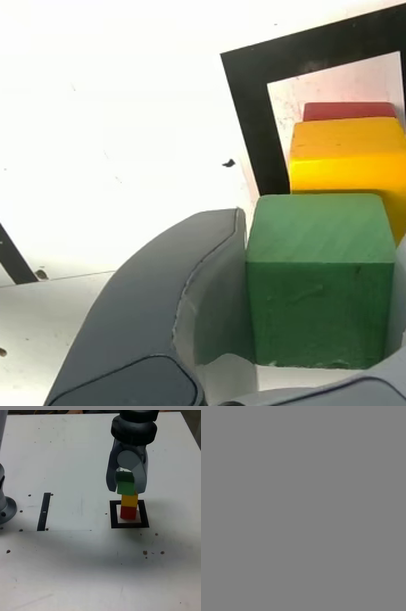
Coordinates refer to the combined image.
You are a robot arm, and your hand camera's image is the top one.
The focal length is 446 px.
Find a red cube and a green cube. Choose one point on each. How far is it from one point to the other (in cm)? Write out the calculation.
Red cube: at (350, 109), depth ≈ 21.2 cm
Green cube: at (317, 281), depth ≈ 11.3 cm
Gap across the image ≈ 8.3 cm
Depth gap = 21.2 - 11.3 = 9.9 cm
Straight-line distance = √(gap across the image² + depth gap²) = √(8.3² + 9.9²) = 12.9 cm
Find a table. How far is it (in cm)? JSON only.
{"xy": [89, 119], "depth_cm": 23.6}
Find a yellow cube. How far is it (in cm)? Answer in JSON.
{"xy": [353, 167], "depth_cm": 14.5}
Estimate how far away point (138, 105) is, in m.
0.227
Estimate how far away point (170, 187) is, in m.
0.252
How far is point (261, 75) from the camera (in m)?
0.210
